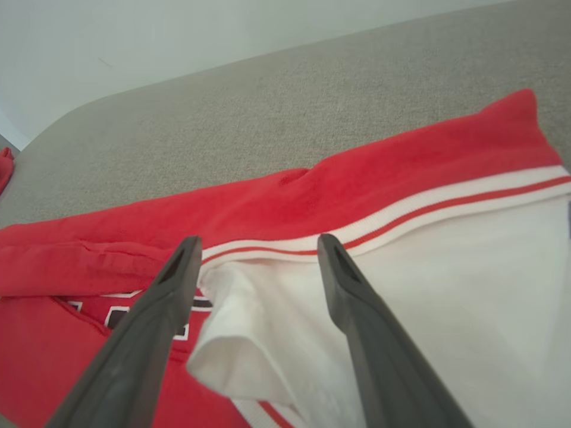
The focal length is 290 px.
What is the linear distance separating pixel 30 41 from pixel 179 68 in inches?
14.60

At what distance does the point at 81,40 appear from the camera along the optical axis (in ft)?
1.923

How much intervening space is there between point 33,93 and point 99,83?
0.245 meters

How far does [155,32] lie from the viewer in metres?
0.545

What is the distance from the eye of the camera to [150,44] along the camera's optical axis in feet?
1.859

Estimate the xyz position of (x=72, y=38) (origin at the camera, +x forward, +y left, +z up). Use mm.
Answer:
(586, 457, 379)

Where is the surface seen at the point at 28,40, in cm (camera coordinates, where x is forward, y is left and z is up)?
(60.8, 58.5, 39.7)

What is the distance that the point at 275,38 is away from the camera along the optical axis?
0.514 metres

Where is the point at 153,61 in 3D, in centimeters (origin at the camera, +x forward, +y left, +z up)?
(59.7, 28.0, 32.3)

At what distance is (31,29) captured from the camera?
0.583 metres

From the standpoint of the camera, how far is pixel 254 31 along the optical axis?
510mm

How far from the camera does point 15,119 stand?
2.750 ft

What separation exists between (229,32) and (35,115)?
2.306ft

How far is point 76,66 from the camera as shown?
646mm

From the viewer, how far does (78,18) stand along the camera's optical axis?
0.546m
